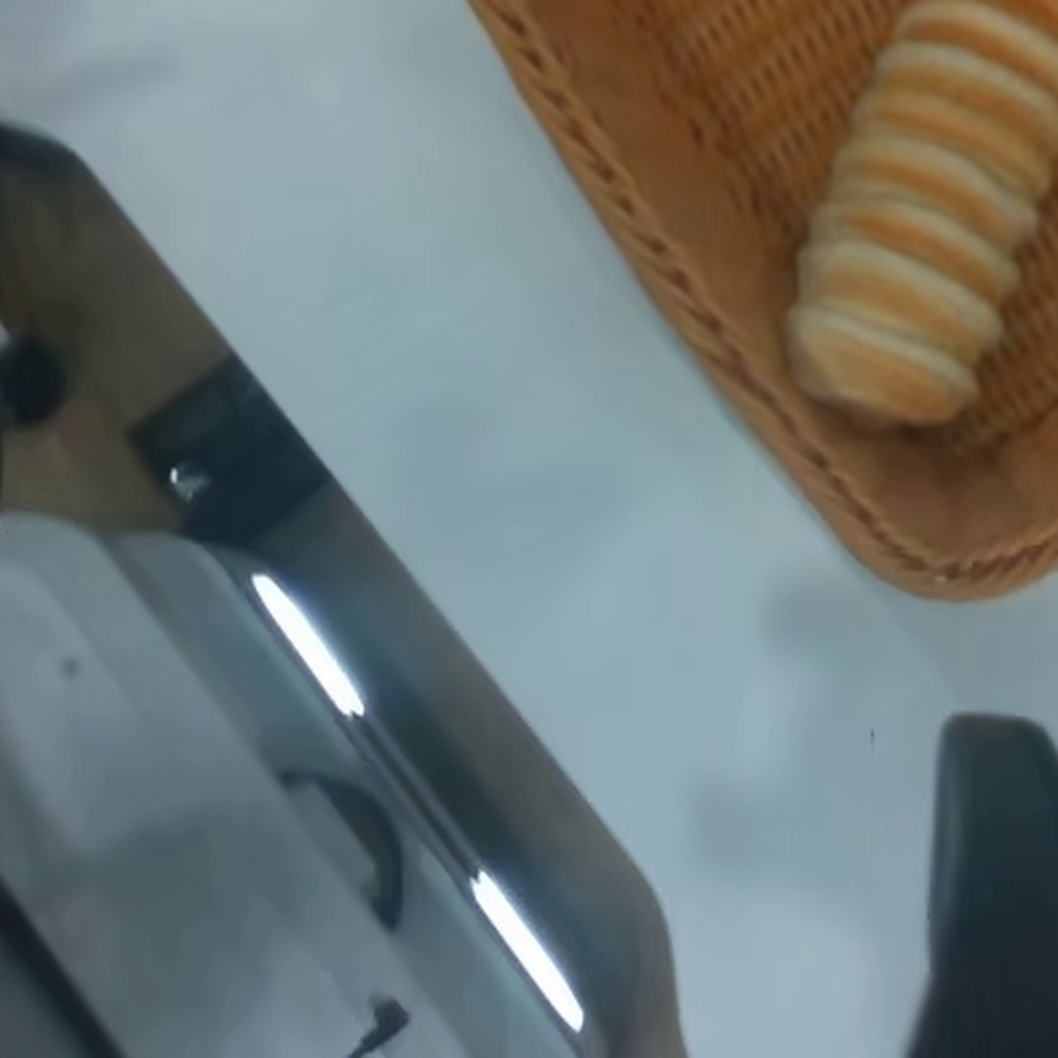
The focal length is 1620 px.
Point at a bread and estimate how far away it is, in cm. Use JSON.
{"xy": [960, 124], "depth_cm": 47.0}
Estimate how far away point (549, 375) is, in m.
0.53
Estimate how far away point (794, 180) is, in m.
0.52
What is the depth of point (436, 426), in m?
0.53
